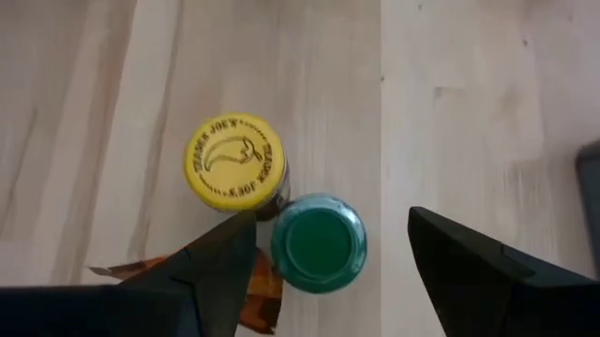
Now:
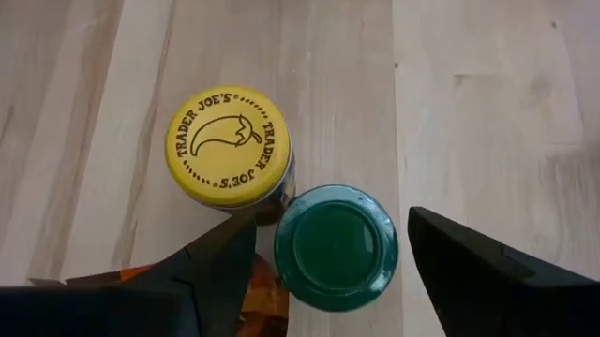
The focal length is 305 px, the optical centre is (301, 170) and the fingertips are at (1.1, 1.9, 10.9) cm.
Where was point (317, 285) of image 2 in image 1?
[305, 274]
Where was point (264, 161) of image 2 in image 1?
[264, 175]
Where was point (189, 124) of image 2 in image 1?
[203, 144]
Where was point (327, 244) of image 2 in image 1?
[313, 242]
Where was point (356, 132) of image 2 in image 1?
[345, 138]
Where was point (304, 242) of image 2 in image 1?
[294, 241]
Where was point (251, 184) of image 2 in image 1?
[253, 194]
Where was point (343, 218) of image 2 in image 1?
[326, 222]
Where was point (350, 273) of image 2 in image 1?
[330, 265]
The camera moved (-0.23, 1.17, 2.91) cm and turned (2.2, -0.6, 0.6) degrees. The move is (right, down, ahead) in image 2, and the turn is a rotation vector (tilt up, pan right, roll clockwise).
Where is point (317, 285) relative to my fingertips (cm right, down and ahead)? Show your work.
Same point in image 1: (305, 274)
Lens distortion: small
Without the rotation = (305, 274) rotated by (-2.2, 0.6, -0.6) degrees = (309, 287)
Parallax in x = 309 − 317 = -8 px, too small to triangulate
Depth ≈ 10.3 cm
Right of the camera = (x − centre x) × depth / focal length = (317 − 301) × 10.3 / 305 = 0.5 cm
Down from the camera = (y − centre y) × depth / focal length = (285 − 170) × 10.3 / 305 = 3.9 cm
From the fingertips = (right, down, depth) − fingertips = (0.5, 3.9, 10.3) − (1.1, 1.9, 10.9) = (-0.6, 2.0, -0.6) cm
If I closed now, would that point be between the fingertips? maybe
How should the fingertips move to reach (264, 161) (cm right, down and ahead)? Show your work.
Same point in image 1: (264, 175)
Lens distortion: small
Without the rotation = (264, 175) rotated by (-2.2, 0.6, -0.6) degrees = (267, 187)
Parallax in y = 187 − 161 = 26 px
Pixels from centre = 187 − 170 = 17 px
Depth = (focal length × move down − pixels from centre × move ahead) / parallax = (305 × 1.17 − 17 × 2.91) / 26 = (356.85 − 49.47) / 26 = 307.38 / 26 = 11.8 cm
Right of the camera = (x − centre x) × depth / focal length = (264 − 301) × 11.8 / 305 = -1.4 cm
Down from the camera = (y − centre y) × depth / focal length = (161 − 170) × 11.8 / 305 = -0.3 cm
From the fingertips = (right, down, depth) − fingertips = (-1.4, -0.3, 11.8) − (1.1, 1.9, 10.9) = (-2.5, -2.2, 0.9) cm
If I closed now, would that point be between the fingertips? no
